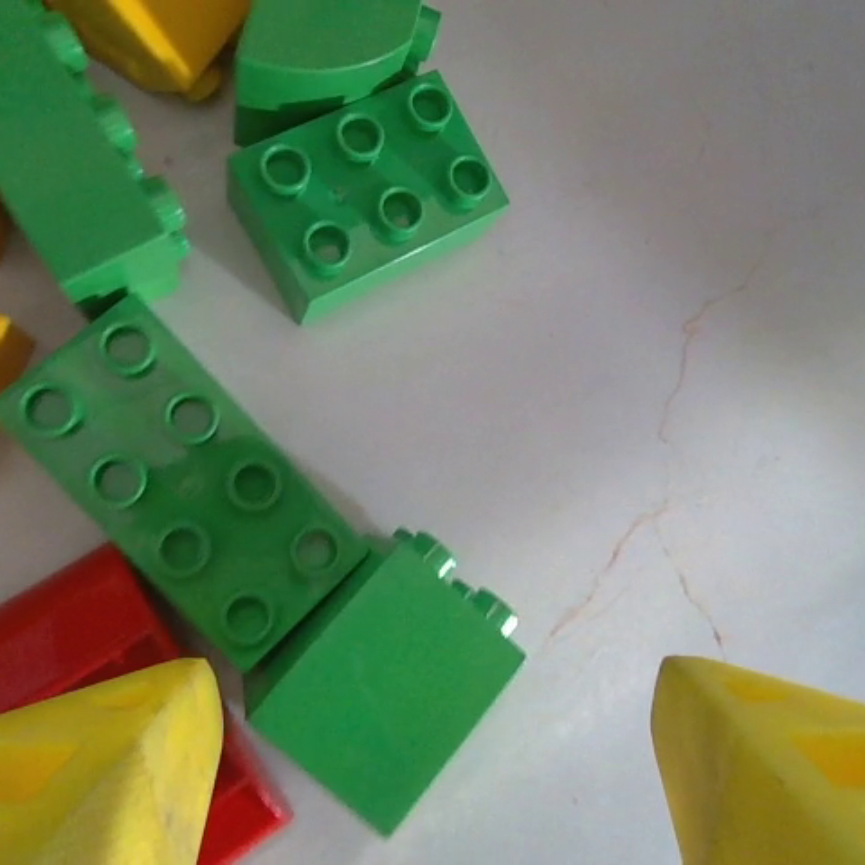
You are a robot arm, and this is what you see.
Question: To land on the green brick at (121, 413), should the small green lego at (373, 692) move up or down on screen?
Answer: up

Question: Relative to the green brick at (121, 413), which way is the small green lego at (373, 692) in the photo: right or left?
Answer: right

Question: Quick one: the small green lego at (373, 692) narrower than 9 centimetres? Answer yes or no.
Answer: yes

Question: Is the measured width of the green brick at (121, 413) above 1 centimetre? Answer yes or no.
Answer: yes

